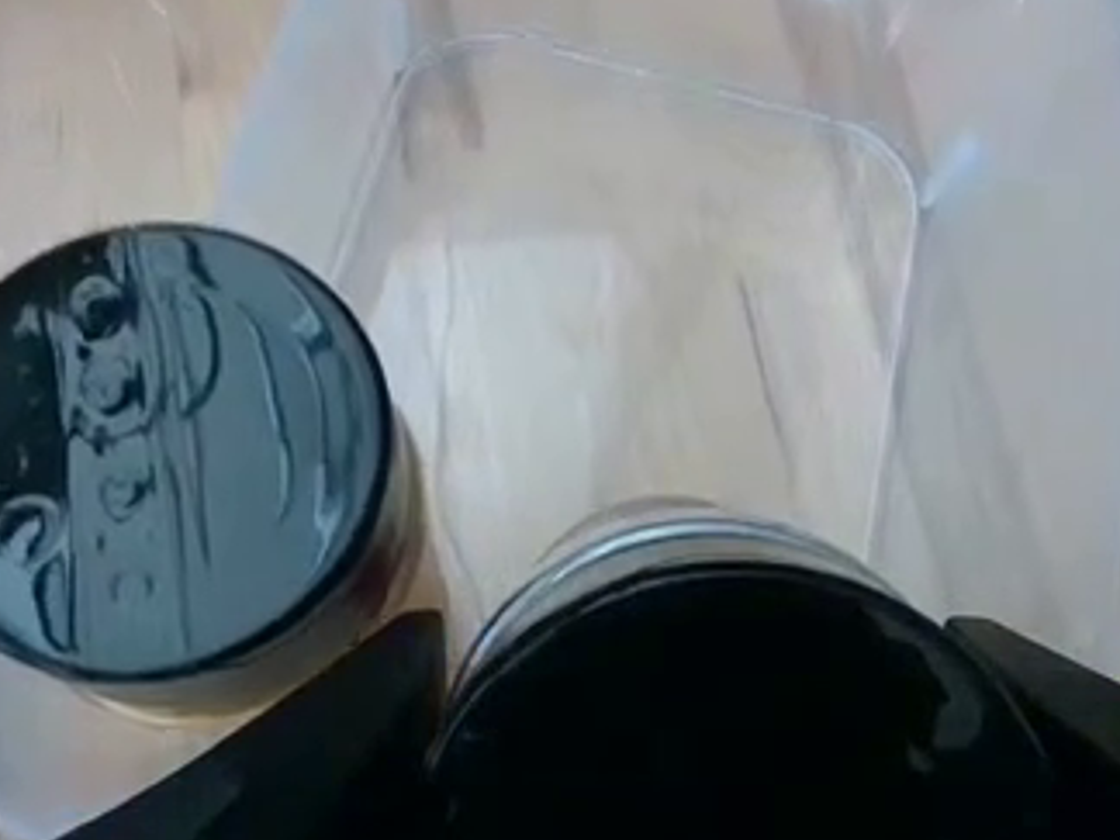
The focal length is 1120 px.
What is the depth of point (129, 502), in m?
0.10
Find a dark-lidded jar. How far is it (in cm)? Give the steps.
Pixel: (710, 796)
Endpoints: (423, 801), (1059, 801)
Apparent size = 1059 - 423 = 636 px
Physical size: about 4.6 cm
Depth = focal length * physical size / apparent size = 1120 * 4.6 / 636 = 8.1 cm
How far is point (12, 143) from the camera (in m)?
0.24
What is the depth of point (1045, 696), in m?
0.09
